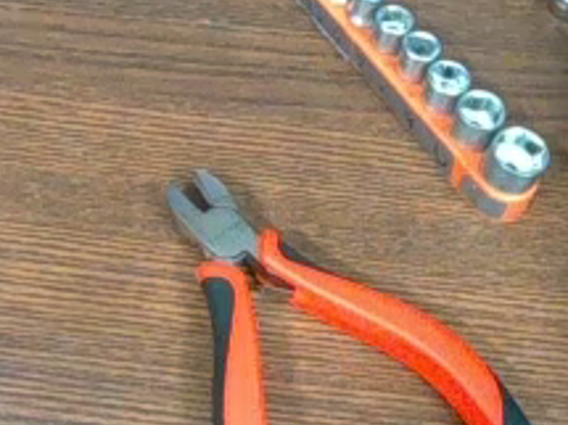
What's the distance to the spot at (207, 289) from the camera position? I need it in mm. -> Around 211mm
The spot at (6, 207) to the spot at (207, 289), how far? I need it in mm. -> Around 61mm
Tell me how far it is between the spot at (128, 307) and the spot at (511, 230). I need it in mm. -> Around 107mm
